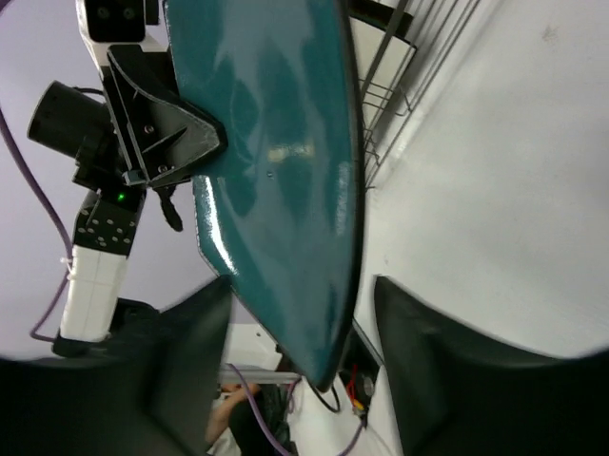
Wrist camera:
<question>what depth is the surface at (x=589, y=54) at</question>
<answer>29.7 centimeters</answer>
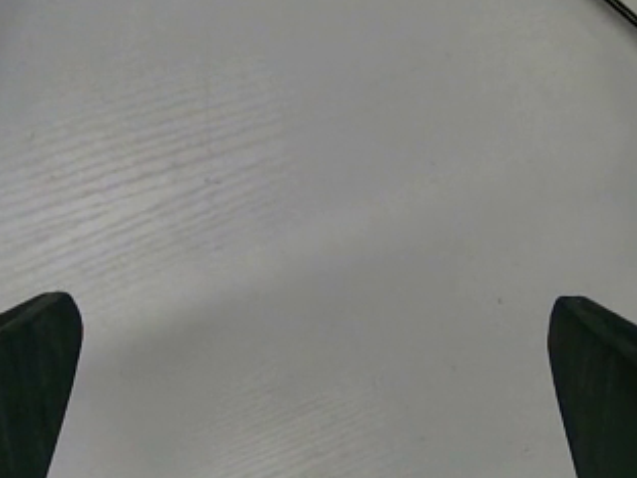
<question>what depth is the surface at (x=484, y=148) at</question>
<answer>38.7 centimeters</answer>
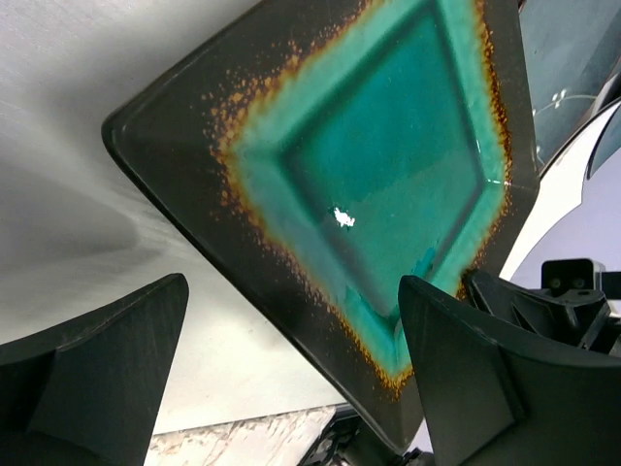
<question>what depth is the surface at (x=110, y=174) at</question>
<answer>13.1 centimeters</answer>
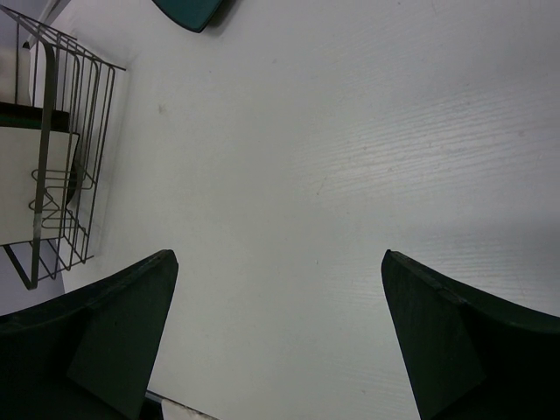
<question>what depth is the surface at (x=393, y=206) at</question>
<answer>28.8 centimeters</answer>
